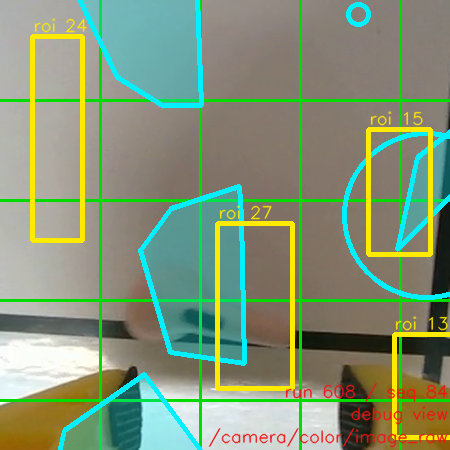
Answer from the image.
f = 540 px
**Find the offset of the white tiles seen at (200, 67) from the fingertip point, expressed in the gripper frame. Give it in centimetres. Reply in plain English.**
Go 0.7 cm left, 4.8 cm up and 3.7 cm forward.

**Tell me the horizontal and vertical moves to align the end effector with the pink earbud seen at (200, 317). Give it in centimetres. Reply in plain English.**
0.8 cm left and 0.1 cm up to line up with the pink earbud seen at (200, 317).

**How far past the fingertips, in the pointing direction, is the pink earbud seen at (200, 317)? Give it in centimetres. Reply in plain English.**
Still 2.0 cm.

